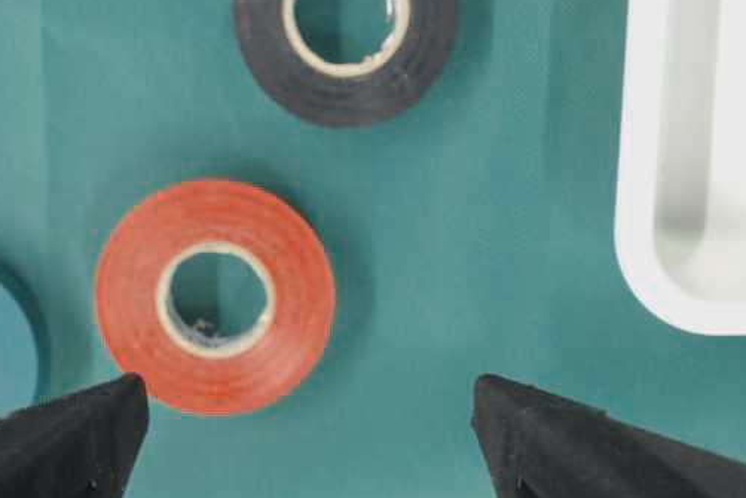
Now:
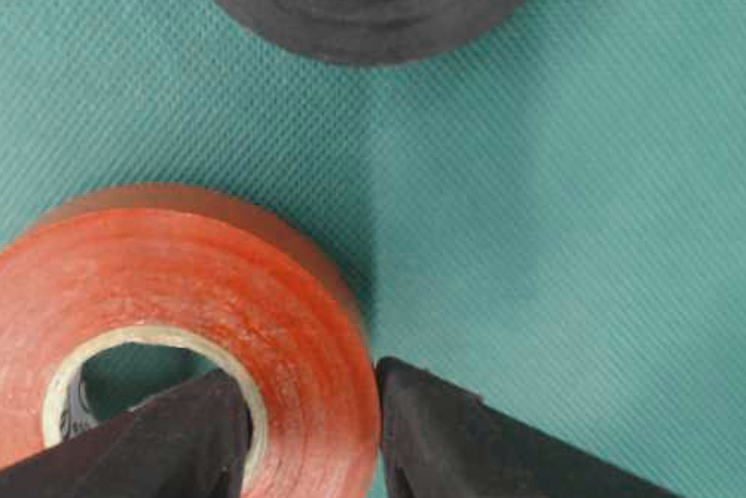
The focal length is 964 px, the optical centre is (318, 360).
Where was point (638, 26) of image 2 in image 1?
[482, 116]
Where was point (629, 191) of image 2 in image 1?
[480, 204]
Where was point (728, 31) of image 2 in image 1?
[530, 121]
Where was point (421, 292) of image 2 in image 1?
[365, 257]
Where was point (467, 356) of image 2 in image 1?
[391, 296]
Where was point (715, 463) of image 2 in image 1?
[536, 369]
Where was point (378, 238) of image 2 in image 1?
[342, 225]
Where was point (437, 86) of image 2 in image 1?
[376, 143]
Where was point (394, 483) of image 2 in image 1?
on the gripper
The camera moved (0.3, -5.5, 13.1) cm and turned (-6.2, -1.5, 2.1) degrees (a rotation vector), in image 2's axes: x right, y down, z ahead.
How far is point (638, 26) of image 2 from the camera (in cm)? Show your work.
Match in image 1: (482, 116)
Lens distortion: small
With the camera's turn undone = (482, 116) rotated by (6.2, 1.5, -2.1) degrees = (503, -7)
Parallax in x = 503 - 638 = -135 px
Pixels from centre = 503 - 318 = 185 px
Depth = (focal length × move right - pixels from centre × move ahead) / parallax = (964 × 0.3 - 185 × 13.1) / (-135) = (289.2 - 2423.5) / (-135) = -2134.3 / (-135) = 15.8 cm
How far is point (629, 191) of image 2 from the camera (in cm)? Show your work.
Match in image 1: (480, 204)
Lens distortion: small
With the camera's turn undone = (480, 204) rotated by (6.2, 1.5, -2.1) degrees = (502, 87)
Parallax in x = 502 - 629 = -127 px
Pixels from centre = 502 - 318 = 184 px
Depth = (focal length × move right - pixels from centre × move ahead) / parallax = (964 × 0.3 - 184 × 13.1) / (-127) = (289.2 - 2410.4) / (-127) = -2121.2 / (-127) = 16.7 cm
